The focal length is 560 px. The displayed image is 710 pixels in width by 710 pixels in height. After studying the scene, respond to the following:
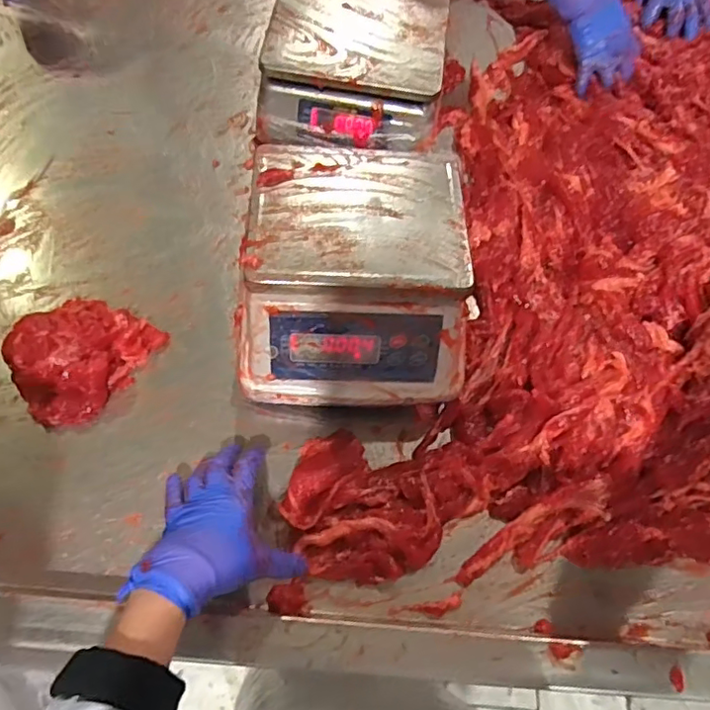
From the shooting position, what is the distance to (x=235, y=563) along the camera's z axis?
418mm

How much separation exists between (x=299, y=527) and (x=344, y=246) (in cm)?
26.4

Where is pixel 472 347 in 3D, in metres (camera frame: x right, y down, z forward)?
(0.134, -0.009, 0.645)

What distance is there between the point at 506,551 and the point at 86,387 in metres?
0.447

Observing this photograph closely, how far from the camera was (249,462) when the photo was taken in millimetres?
507

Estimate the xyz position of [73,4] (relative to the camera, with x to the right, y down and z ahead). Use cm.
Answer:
(-42.6, -53.1, 85.3)

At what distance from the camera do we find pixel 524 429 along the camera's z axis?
1.920ft

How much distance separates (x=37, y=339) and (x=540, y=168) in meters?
0.621

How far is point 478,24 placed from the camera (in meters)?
0.887

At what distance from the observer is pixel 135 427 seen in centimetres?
58.0

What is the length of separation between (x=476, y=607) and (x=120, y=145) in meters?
0.707

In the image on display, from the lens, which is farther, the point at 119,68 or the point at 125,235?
the point at 119,68

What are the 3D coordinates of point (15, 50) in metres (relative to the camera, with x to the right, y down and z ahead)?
(-0.487, -0.436, 0.806)

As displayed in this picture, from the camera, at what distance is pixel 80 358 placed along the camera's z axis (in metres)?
0.571

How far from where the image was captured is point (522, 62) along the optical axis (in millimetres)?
859

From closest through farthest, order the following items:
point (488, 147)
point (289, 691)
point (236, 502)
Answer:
point (236, 502), point (289, 691), point (488, 147)

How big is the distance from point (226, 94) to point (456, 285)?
1.664 ft

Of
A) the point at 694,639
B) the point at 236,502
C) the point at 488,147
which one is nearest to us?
the point at 236,502

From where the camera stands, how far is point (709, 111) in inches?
28.37

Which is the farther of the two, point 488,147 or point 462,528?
point 488,147

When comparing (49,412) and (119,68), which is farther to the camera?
(119,68)

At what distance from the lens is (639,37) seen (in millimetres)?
796

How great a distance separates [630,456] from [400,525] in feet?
0.808
